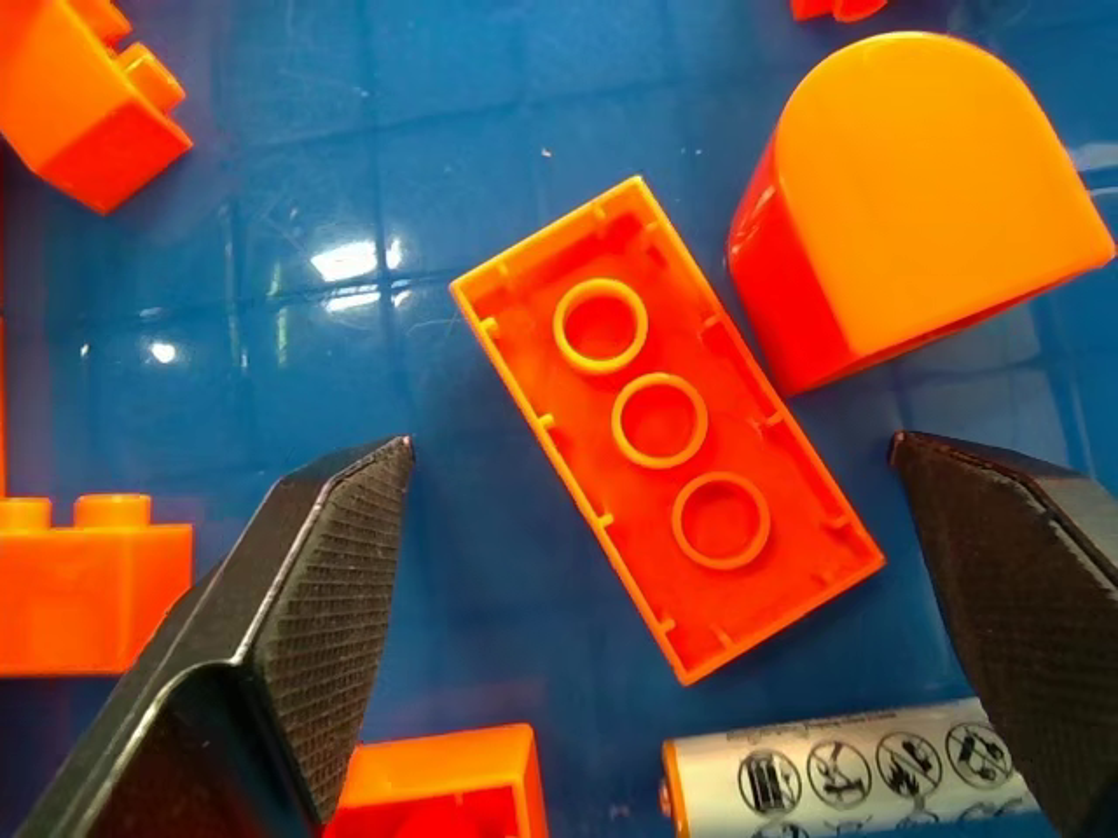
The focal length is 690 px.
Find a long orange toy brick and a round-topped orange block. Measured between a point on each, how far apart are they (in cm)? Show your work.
Long orange toy brick: at (720, 519), depth ≈ 9.7 cm
Round-topped orange block: at (917, 201), depth ≈ 7.9 cm
Offset in the image plane ≈ 4.3 cm
Depth offset = 9.7 - 7.9 = 1.8 cm
Distance = √(offset in the image plane² + depth offset²) = √(4.3² + 1.8²) = 4.7 cm
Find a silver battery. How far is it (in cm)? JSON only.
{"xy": [895, 769], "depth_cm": 9.1}
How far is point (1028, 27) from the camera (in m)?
0.114
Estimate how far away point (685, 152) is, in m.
0.115
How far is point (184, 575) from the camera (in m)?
0.105
